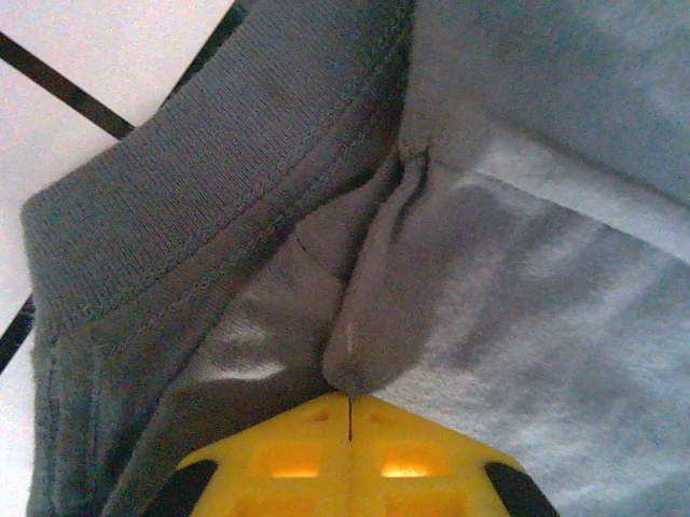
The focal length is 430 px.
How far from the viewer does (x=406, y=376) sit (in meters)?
0.093

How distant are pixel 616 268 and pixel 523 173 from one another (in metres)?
0.034

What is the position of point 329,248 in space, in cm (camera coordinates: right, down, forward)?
(-0.3, -0.3, 8.9)

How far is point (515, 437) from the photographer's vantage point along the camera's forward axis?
103 millimetres

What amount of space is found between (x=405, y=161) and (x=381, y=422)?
53 mm

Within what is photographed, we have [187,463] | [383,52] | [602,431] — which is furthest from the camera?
[602,431]

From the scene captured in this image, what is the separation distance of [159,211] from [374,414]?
0.187 feet

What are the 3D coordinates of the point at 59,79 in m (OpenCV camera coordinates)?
(-0.052, -0.033, 0.077)

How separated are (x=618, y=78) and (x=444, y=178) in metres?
0.044

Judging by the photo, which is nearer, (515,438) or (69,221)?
(69,221)

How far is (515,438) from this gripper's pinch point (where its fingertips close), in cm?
4.3

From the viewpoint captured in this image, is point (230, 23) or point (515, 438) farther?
point (515, 438)

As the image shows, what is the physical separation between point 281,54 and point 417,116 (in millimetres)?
30

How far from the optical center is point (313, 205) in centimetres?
8.9

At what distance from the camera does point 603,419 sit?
106 mm

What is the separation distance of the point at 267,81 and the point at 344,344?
0.181 ft

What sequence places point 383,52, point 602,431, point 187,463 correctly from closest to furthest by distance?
point 187,463
point 383,52
point 602,431

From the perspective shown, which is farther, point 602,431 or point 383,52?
point 602,431

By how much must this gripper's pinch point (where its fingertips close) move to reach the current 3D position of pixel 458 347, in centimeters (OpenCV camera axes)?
(2.4, -1.5, 0.1)

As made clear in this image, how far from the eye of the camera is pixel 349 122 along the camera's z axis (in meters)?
0.086

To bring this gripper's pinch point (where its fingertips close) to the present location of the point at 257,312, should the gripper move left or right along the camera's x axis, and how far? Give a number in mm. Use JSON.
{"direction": "left", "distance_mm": 19}

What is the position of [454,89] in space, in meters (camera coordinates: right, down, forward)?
(0.023, -0.035, 0.086)

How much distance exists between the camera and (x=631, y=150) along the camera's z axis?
0.095 m

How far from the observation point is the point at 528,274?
0.316 feet

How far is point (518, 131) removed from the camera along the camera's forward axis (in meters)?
0.089

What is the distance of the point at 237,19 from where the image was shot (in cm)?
8.0
